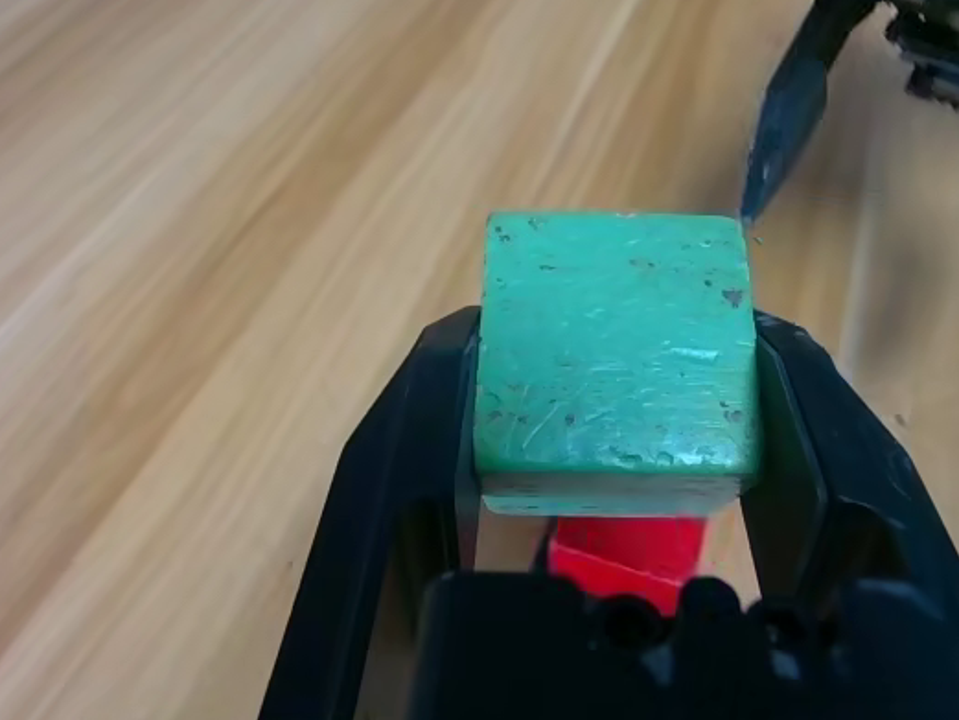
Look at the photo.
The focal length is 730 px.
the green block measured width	3.9 centimetres.
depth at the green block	10.2 centimetres.
